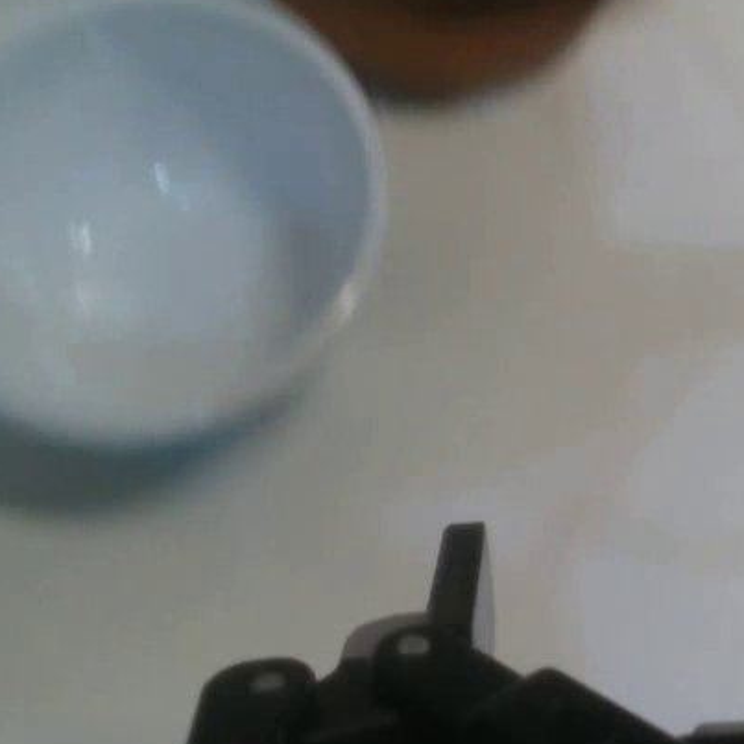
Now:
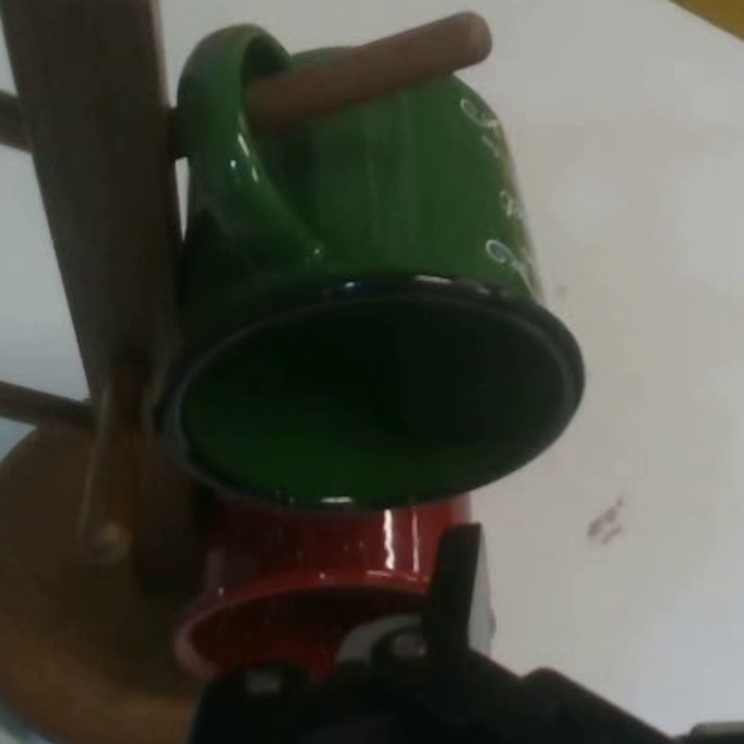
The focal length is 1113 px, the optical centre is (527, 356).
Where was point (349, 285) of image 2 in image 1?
out of view
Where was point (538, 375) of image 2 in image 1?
out of view
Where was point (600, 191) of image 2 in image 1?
out of view
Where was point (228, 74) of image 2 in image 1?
out of view
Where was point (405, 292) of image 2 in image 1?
out of view
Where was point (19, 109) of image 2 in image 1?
out of view
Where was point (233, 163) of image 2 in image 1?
out of view
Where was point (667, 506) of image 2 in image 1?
out of view
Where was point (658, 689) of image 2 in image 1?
out of view
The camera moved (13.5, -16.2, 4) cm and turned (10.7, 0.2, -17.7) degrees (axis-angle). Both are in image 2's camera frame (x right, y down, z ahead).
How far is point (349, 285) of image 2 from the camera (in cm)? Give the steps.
Match in image 1: out of view, so can't triangulate
Estimated depth ≈ 20.2 cm
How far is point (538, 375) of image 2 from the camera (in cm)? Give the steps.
Match in image 1: out of view, so can't triangulate
Estimated depth ≈ 24.7 cm
